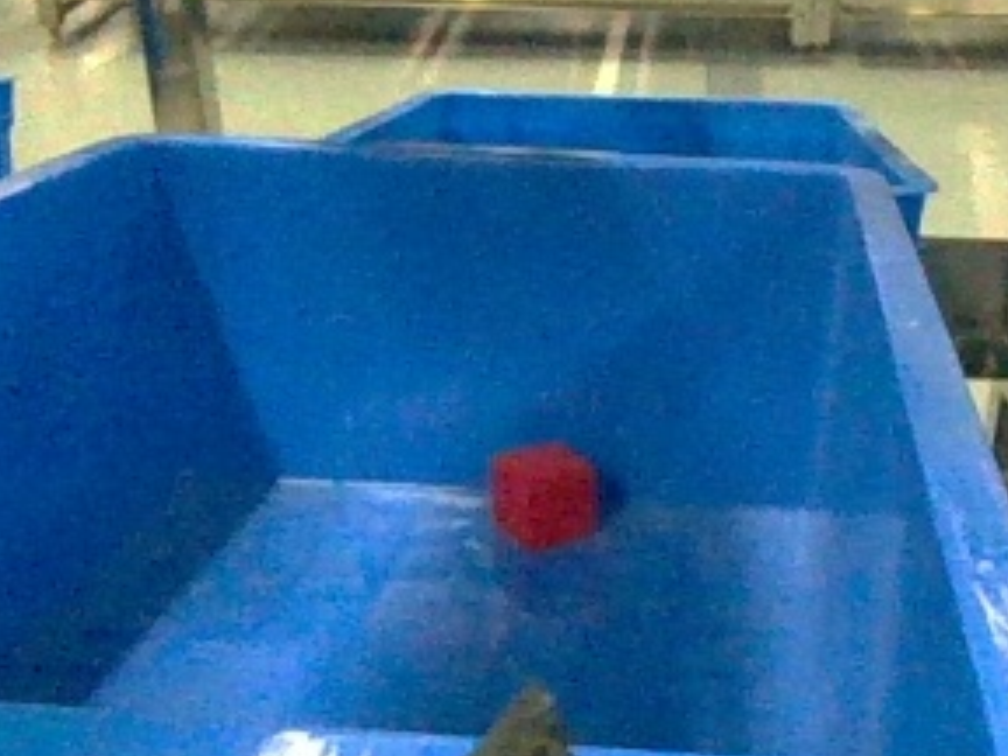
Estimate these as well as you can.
3 centimeters of clearance, enough for the red magnetic block @ <544, 505>? Yes or no?
=> No.
